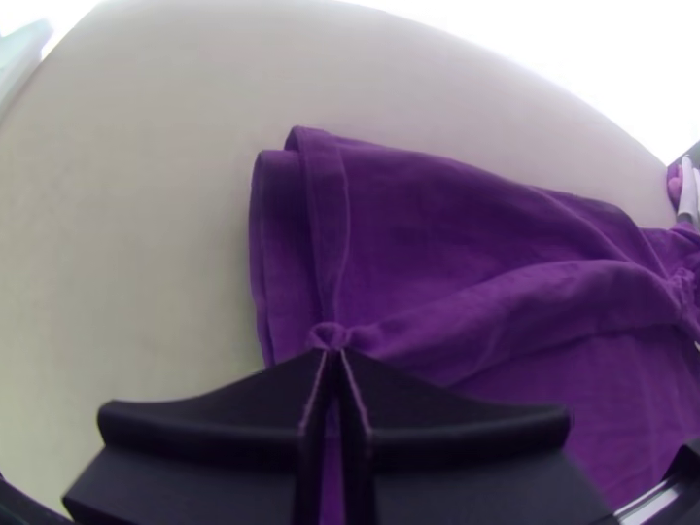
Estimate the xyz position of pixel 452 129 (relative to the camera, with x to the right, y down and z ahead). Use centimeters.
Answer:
(8.0, -10.2, 23.7)

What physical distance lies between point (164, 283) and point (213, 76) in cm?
15.3

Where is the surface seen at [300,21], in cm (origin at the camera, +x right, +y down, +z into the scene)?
(-4.2, -22.6, 25.3)

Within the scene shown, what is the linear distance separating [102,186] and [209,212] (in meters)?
0.07

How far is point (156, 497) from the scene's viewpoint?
0.03m

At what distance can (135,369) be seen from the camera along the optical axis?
117 millimetres

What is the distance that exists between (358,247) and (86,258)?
0.451 feet

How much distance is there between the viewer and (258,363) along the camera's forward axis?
0.14 metres

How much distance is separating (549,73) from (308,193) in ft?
1.62

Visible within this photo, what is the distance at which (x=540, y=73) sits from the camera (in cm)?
37.9

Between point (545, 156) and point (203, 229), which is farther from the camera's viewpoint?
point (545, 156)

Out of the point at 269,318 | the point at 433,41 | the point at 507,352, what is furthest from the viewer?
the point at 433,41

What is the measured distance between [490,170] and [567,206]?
7.0 centimetres

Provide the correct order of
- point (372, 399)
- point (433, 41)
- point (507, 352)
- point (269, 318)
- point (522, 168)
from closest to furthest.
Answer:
point (372, 399) → point (269, 318) → point (507, 352) → point (522, 168) → point (433, 41)

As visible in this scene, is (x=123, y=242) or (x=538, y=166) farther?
(x=538, y=166)

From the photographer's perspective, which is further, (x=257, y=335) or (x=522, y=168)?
(x=522, y=168)

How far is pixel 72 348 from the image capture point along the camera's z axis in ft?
0.36

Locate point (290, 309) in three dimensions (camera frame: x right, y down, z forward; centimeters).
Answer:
(-2.5, 2.0, 14.1)

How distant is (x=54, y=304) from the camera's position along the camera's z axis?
113 mm

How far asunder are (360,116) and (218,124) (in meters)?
0.09

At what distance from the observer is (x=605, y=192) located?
29.2cm

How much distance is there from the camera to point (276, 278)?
144 mm

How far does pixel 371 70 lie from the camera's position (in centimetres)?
24.1
